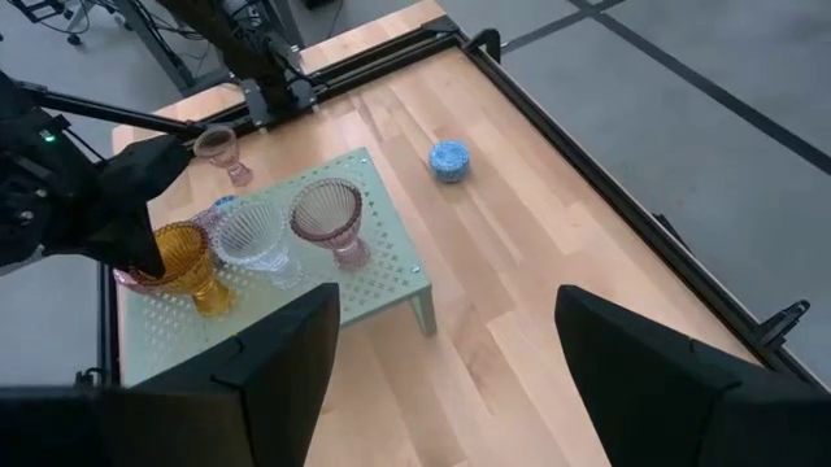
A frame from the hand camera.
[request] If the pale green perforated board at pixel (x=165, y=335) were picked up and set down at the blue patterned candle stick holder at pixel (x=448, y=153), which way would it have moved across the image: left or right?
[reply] right
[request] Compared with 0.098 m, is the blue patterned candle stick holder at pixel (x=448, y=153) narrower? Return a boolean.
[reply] true
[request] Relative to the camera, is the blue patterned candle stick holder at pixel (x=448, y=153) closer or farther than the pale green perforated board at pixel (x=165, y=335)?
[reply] farther
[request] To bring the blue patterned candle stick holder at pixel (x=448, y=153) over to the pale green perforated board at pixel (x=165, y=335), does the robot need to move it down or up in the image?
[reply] down
